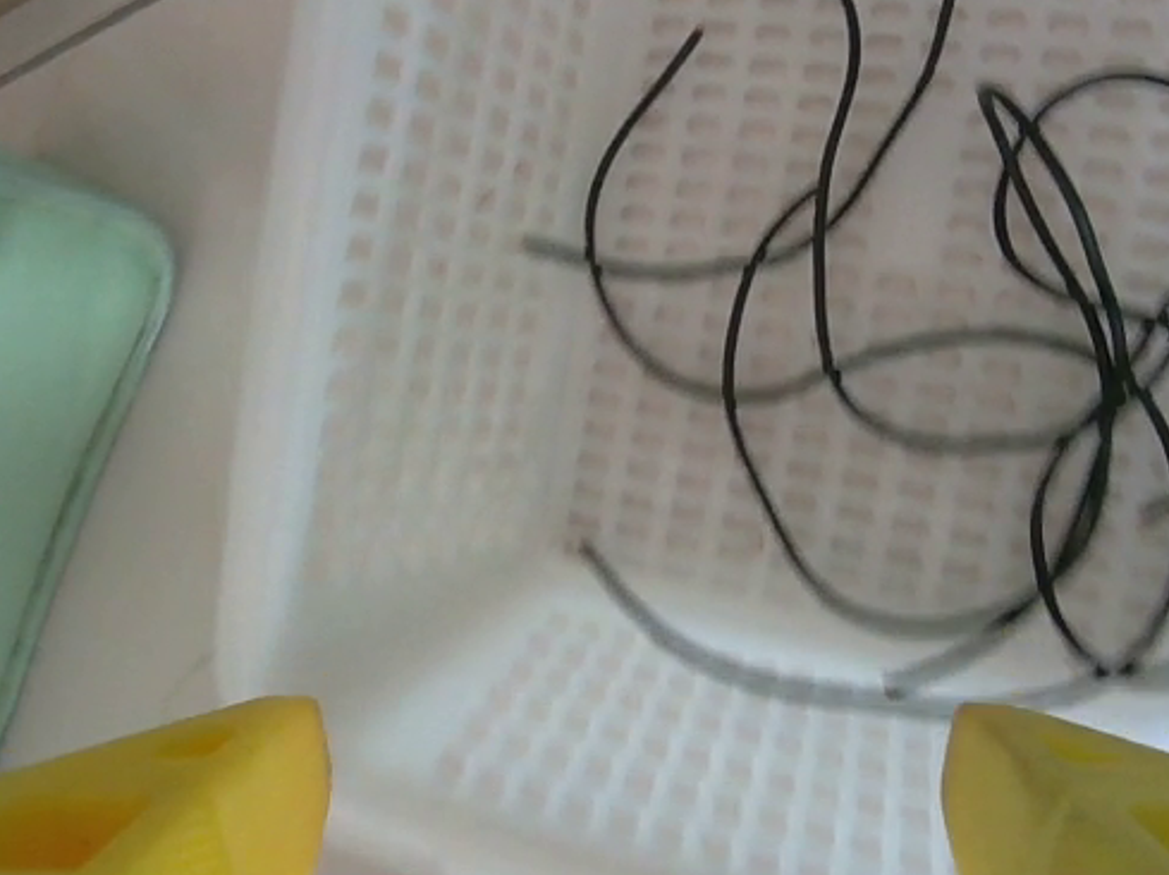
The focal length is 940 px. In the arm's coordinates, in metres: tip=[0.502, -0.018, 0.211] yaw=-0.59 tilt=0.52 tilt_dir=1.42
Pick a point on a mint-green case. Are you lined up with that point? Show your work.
Mint-green case: pixel (15, 288)
Spot straight below the gripper: (785, 527)
Offset right in the image ≈ -0.211 m
Offset up in the image ≈ 0.068 m
Image right, in the arm's axes = (cos(yaw), sin(yaw)) = (cos(-0.59), sin(-0.59)) = (0.831, -0.556)
Image up, in the arm's axes = (-sin(yaw), cos(yaw)) = (0.556, 0.831)
Move = offset right · image right + offset up · image up = -0.211 · (0.831, -0.556) + 0.068 · (0.556, 0.831) = (-0.138, 0.174) m
Target = tip + move = (0.502, -0.018) + (-0.138, 0.174) = (0.364, 0.156) m
Length of the move = √((-0.138)² + 0.174²) = 0.222 m
Lined up (within 0.02 m)? 0.222 ≥ 0.02, so no
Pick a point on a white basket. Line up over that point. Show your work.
White basket: pixel (445, 426)
Spot straight below the gripper: (785, 527)
Offset right in the image ≈ -0.087 m
Offset up in the image ≈ 0.030 m
Image right, in the arm's axes = (cos(yaw), sin(yaw)) = (cos(-0.59), sin(-0.59)) = (0.831, -0.556)
Image up, in the arm's axes = (-sin(yaw), cos(yaw)) = (0.556, 0.831)
Move = offset right · image right + offset up · image up = -0.087 · (0.831, -0.556) + 0.030 · (0.556, 0.831) = (-0.056, 0.073) m
Target = tip + move = (0.502, -0.018) + (-0.056, 0.073) = (0.446, 0.055) m
Length of the move = √((-0.056)² + 0.073²) = 0.092 m
Lined up already (within 0.02 m)? 0.092 ≥ 0.02, so no
